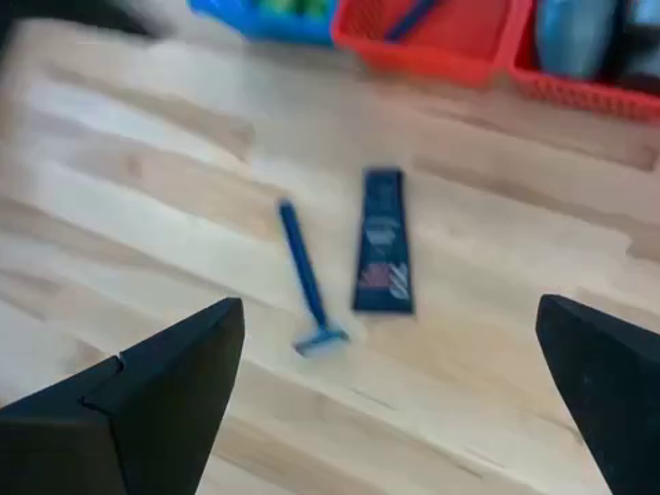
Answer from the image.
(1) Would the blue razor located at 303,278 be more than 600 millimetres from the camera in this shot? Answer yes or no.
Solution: no
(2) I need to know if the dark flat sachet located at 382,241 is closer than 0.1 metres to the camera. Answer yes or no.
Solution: no
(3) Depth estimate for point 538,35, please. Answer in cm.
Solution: 25 centimetres
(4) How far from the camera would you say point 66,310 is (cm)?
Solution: 40 centimetres
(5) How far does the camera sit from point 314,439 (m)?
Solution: 0.33 metres
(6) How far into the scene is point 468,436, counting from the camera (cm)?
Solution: 30 centimetres
